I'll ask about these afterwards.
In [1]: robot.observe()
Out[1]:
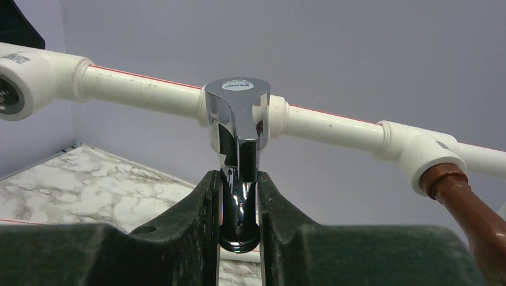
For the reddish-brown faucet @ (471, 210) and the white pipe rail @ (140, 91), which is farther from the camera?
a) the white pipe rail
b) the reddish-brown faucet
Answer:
a
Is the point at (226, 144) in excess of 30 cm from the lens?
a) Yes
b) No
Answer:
b
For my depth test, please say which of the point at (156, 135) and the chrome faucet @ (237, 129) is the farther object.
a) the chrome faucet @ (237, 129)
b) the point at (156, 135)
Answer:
b
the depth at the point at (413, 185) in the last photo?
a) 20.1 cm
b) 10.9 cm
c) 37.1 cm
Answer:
a
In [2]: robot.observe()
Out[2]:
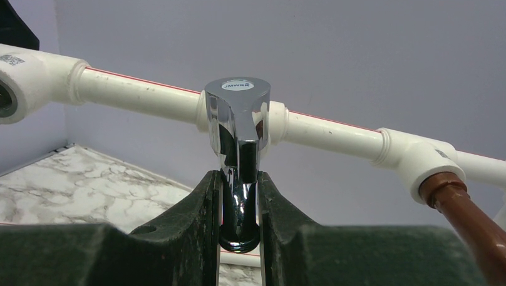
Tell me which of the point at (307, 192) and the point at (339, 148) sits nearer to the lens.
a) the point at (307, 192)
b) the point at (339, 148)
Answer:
b
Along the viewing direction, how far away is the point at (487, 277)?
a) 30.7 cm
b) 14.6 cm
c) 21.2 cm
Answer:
b
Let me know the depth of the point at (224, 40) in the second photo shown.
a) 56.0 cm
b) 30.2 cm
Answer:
a
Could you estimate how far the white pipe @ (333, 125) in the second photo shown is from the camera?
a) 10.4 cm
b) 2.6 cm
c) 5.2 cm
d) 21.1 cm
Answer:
d
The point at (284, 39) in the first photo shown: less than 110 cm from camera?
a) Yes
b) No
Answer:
a
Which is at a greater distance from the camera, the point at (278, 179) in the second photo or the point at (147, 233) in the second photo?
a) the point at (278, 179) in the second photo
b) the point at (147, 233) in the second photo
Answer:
a
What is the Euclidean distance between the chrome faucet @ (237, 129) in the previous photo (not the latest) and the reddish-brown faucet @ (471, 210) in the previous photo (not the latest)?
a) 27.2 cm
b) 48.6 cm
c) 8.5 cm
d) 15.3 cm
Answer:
d
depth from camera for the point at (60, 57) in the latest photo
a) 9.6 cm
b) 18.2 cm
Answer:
b
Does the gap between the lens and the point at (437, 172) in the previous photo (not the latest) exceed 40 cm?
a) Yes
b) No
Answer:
b
